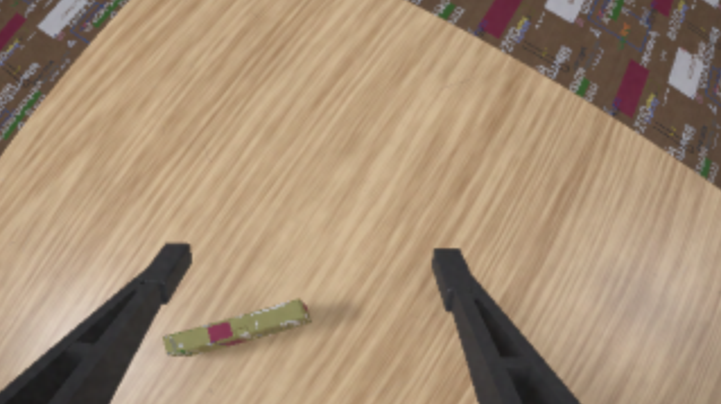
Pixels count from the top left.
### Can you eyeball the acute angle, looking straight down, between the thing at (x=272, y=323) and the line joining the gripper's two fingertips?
18 degrees

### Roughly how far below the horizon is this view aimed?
74 degrees

